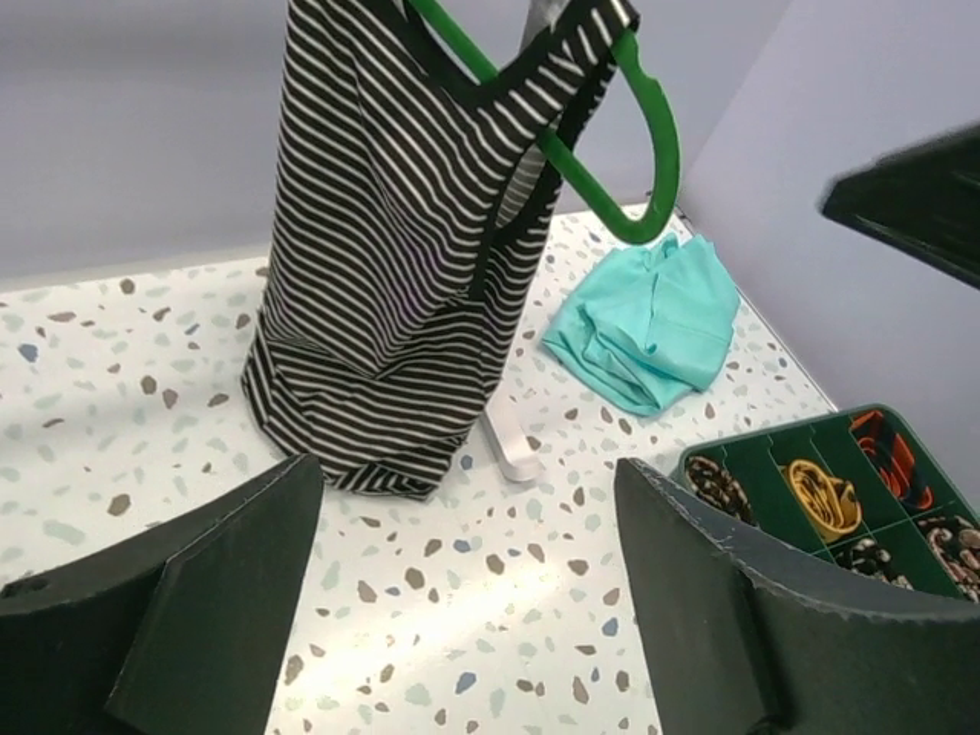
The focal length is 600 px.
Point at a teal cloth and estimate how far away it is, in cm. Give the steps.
Location: (640, 333)
Edges: (598, 265), (713, 380)
Size in pixels = √((713 - 598)² + (380 - 265)²) = 163 px
Actual size ≈ 19.9 cm
Depth = focal length · actual size / size in pixels = 600 · 19.9 / 163 = 73.3 cm
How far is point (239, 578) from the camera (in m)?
0.100
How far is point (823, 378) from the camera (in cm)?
80.7
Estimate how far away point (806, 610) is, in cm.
6.1
